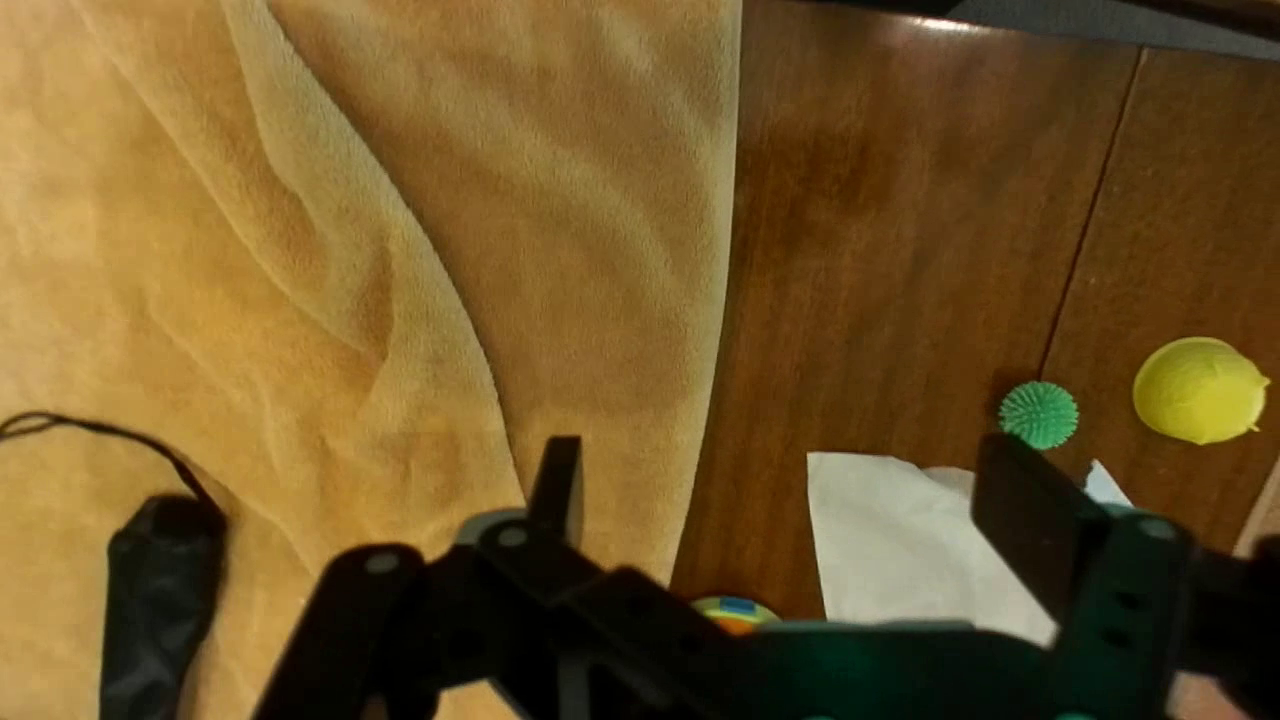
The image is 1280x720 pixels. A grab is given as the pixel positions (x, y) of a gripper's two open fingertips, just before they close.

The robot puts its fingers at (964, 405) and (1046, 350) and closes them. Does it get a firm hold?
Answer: No

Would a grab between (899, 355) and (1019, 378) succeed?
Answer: No

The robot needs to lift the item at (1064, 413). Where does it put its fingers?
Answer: [[993, 438], [1068, 368]]

